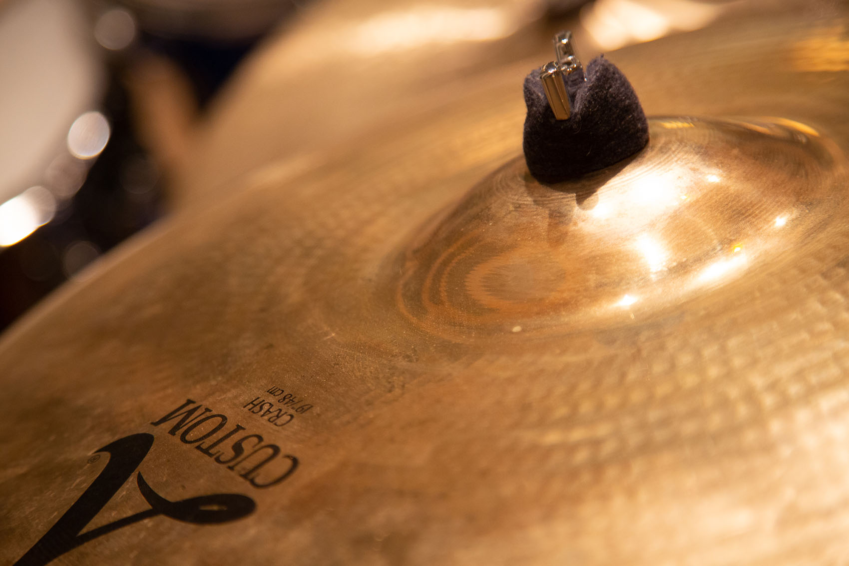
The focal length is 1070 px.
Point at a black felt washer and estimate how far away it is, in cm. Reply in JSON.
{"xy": [585, 128], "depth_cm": 31.6}
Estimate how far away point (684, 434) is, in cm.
25.7
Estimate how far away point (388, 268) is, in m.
0.35
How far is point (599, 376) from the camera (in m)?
0.28
